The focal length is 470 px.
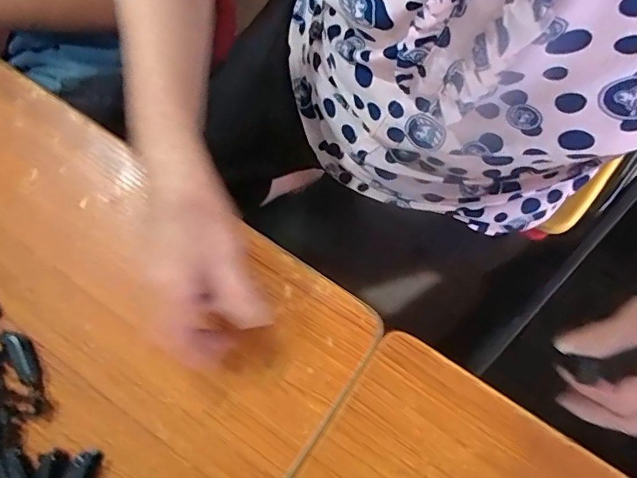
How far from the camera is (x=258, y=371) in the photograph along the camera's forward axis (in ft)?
1.210

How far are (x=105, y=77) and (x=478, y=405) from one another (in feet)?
1.902

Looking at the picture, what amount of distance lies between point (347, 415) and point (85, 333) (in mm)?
226

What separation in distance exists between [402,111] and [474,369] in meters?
0.420

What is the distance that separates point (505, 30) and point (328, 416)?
286mm

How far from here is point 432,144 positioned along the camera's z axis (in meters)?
0.346

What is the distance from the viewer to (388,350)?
1.199ft

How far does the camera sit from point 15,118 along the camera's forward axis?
0.426m

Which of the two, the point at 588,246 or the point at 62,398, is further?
the point at 588,246

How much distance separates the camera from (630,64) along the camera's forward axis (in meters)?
0.228

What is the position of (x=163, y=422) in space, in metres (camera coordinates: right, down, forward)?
(-0.123, 0.146, 0.368)

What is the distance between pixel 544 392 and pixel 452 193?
318 mm

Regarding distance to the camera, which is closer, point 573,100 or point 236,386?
point 573,100

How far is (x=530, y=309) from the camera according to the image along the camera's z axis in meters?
0.642

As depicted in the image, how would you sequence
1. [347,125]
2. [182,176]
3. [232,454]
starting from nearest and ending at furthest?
[182,176] → [232,454] → [347,125]

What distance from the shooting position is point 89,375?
0.379 metres

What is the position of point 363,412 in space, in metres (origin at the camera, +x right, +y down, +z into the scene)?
(0.035, 0.135, 0.359)

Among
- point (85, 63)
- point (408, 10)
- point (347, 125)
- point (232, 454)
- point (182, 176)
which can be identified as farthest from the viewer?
point (85, 63)

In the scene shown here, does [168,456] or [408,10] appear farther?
[168,456]

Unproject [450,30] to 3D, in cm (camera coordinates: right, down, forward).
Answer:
(7.3, -11.5, 25.8)

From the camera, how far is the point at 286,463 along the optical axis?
0.354 metres

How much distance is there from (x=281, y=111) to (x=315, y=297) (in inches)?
10.62

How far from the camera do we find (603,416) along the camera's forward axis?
31.8 cm
